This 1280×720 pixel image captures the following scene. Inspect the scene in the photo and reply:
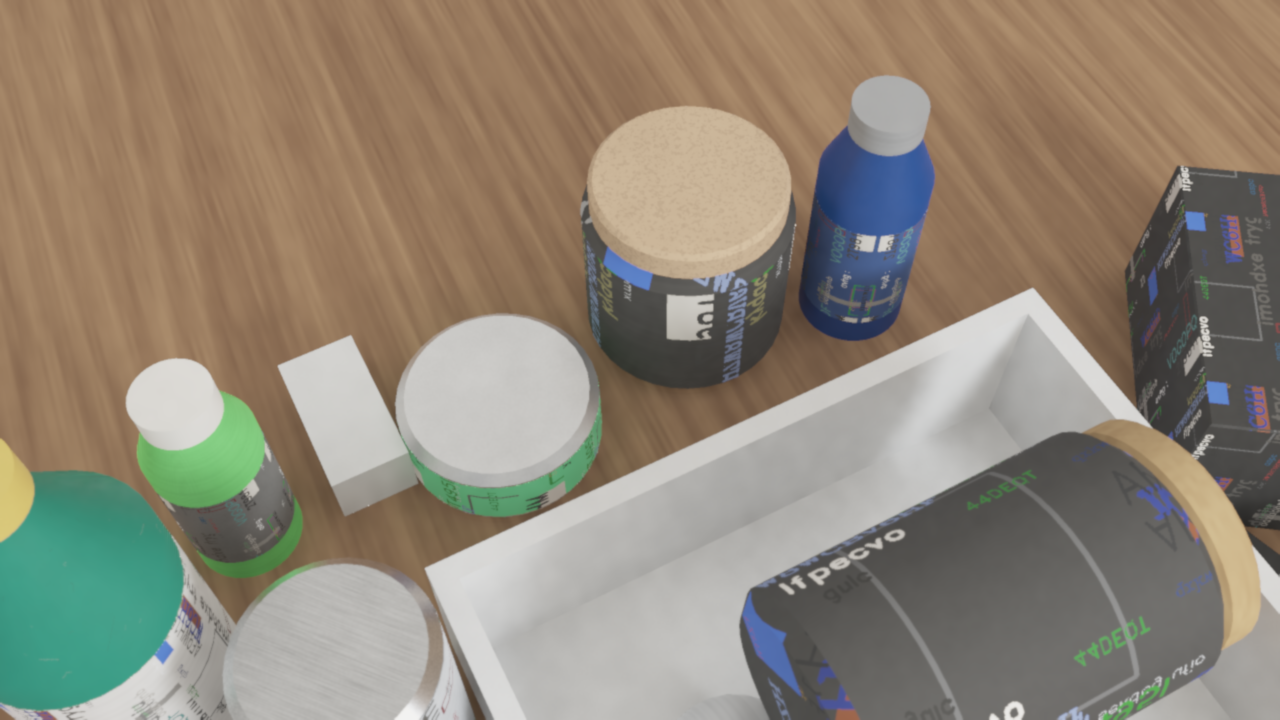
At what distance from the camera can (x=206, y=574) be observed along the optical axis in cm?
53.4

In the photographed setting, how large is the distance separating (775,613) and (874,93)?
0.218 meters

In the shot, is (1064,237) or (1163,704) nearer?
(1163,704)

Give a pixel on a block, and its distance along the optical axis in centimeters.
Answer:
(349, 425), 54.1 centimeters

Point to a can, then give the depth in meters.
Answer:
(500,414), 0.534 meters

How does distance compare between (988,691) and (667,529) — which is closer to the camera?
(988,691)

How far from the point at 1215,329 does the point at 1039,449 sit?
0.131 metres

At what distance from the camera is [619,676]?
506 millimetres

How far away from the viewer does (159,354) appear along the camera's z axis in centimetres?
59.4

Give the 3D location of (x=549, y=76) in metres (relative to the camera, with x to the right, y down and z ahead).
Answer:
(-0.048, -0.150, 0.688)

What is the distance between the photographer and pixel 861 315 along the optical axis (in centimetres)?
57.7

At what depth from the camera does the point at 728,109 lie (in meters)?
0.674

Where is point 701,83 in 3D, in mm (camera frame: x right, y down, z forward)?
(32, -145, 684)

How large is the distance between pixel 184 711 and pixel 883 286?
12.72 inches

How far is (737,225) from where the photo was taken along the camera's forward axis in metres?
0.510

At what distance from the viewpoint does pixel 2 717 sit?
50.2cm

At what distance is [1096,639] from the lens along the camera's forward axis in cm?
37.8

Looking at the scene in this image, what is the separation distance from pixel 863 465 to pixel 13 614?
331mm
